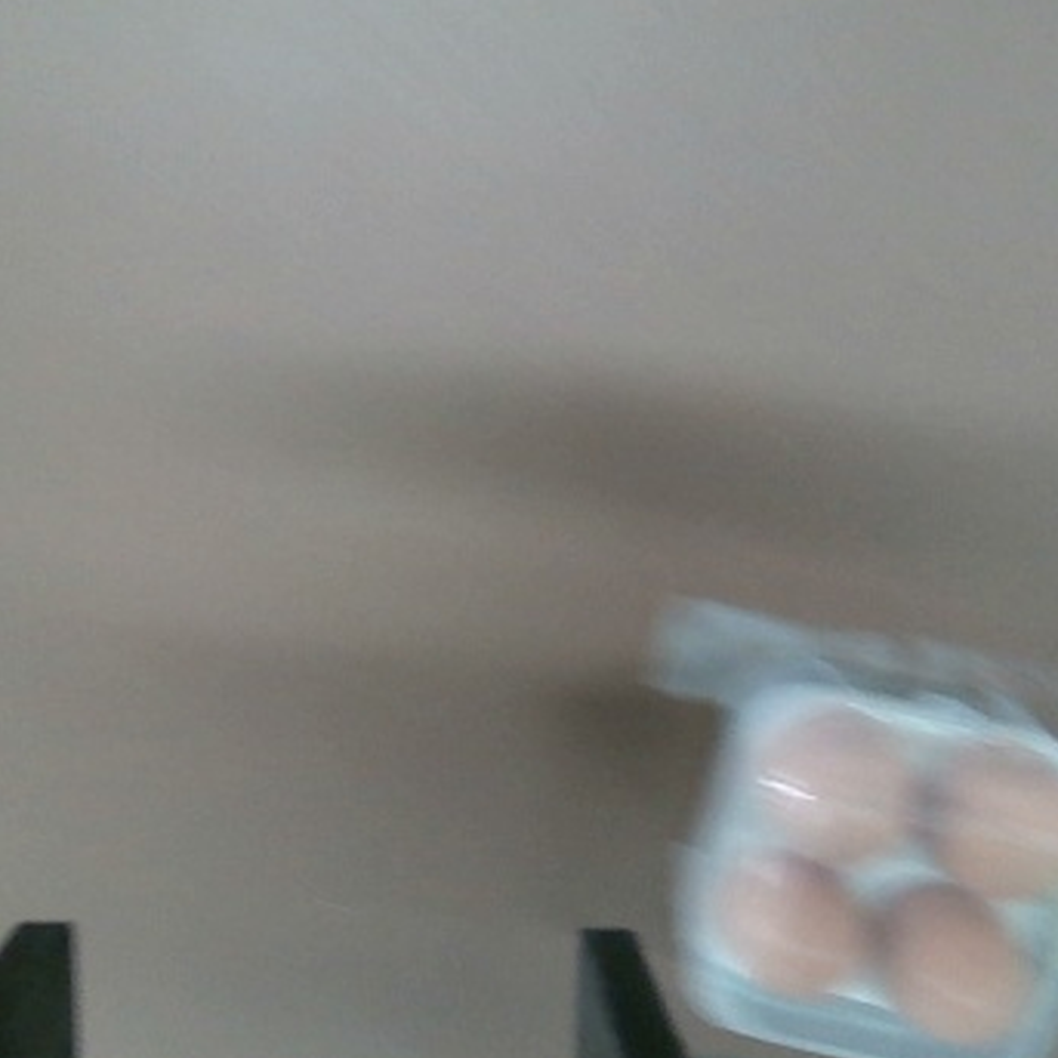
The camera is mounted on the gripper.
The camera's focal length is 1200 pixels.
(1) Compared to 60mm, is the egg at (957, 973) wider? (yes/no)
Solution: no
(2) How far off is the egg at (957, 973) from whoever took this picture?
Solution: 33.3cm
